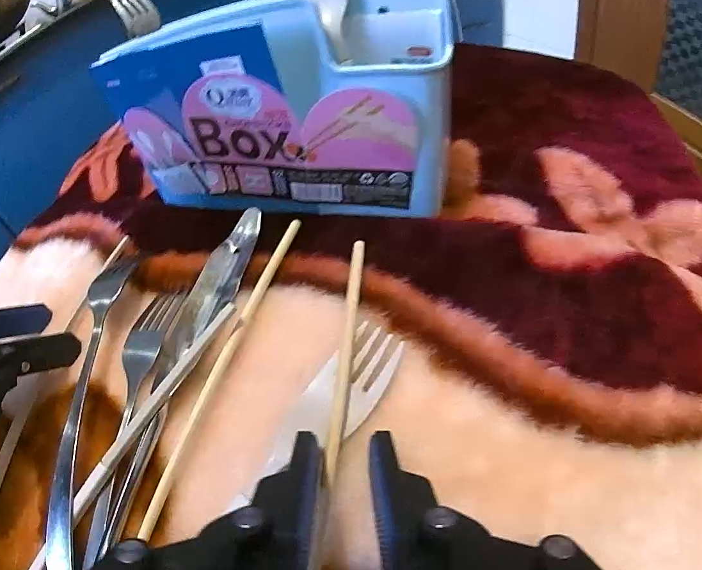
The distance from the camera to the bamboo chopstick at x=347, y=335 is 153 mm.
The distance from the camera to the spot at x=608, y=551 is 88 mm.
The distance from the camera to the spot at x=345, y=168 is 183 mm.
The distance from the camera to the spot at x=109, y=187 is 309 mm.
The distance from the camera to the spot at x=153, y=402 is 137 mm.
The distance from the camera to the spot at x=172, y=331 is 166 mm.
